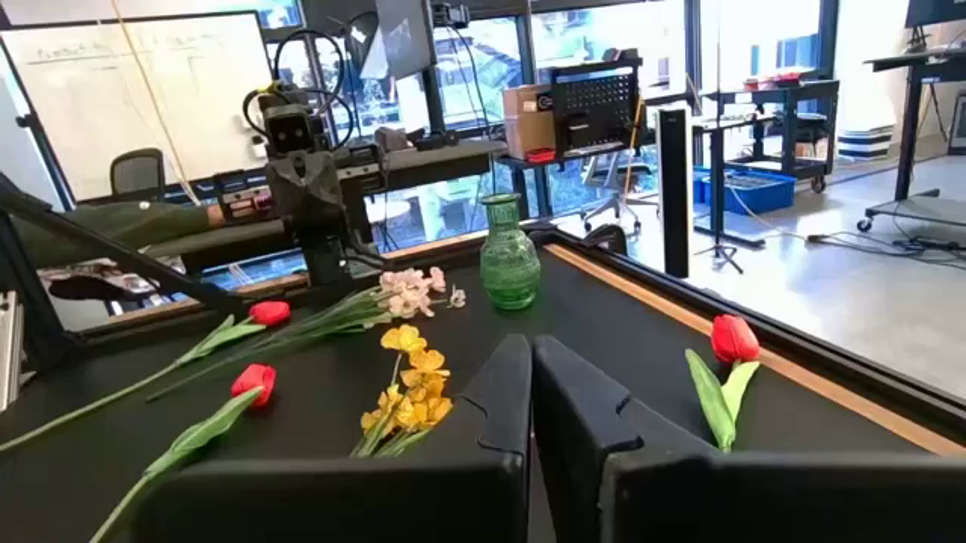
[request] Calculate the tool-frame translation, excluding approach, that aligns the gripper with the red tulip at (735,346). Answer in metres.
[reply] 0.194 to the right, 0.148 down
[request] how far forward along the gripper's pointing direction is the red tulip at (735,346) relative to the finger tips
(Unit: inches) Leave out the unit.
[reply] 10.7
